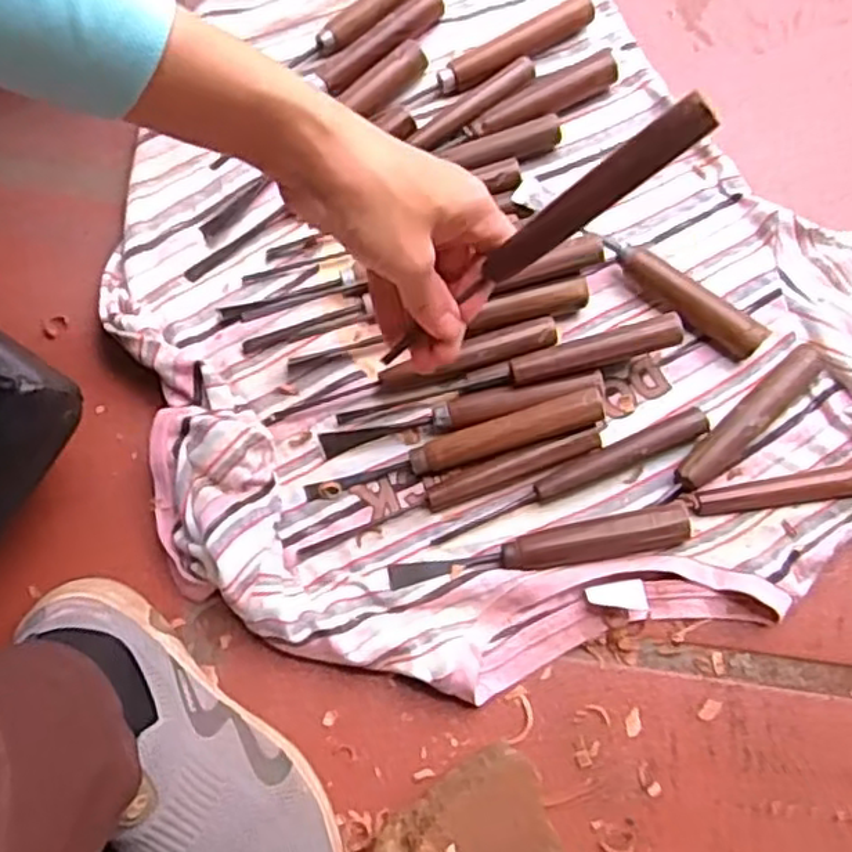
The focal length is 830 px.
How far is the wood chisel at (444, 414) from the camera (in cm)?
48.7
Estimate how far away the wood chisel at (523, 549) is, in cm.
46.3
